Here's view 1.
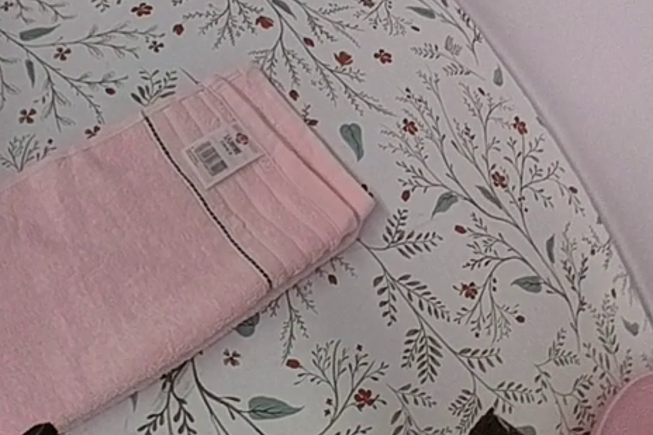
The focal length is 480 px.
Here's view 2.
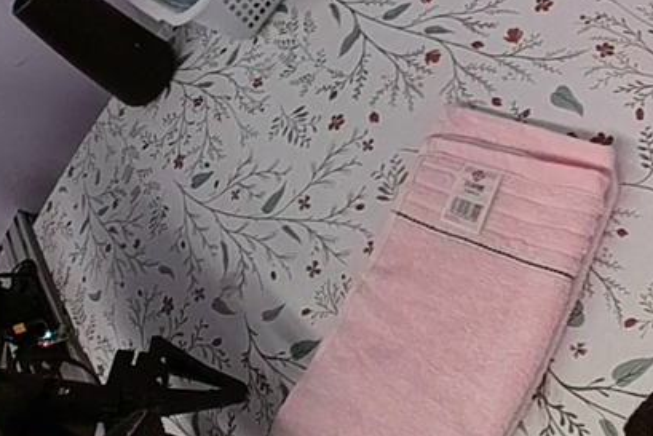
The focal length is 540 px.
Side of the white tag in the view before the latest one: left.
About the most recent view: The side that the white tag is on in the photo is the right.
